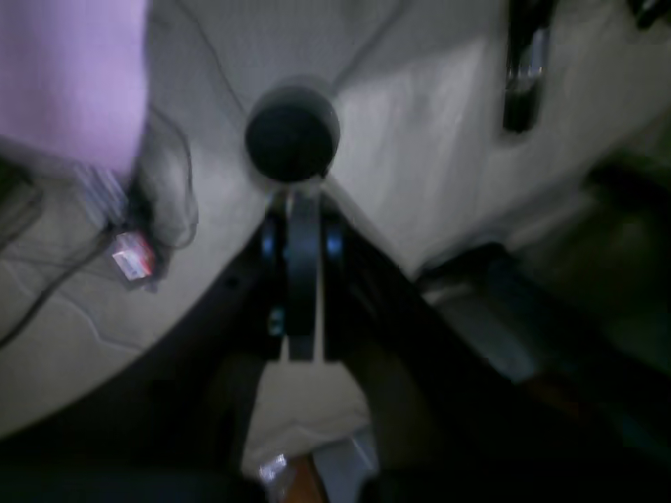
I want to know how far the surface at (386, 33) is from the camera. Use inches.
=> Depth: 18.5 in.
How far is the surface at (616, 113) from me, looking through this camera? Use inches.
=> I'd estimate 23.0 in.
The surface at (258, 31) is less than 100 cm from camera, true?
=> yes
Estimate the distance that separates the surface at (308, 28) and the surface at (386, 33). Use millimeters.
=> Best guess: 94 mm.
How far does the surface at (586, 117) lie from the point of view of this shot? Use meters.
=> The surface at (586, 117) sits about 0.584 m away.
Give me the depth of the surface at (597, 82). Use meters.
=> It's 0.553 m away.
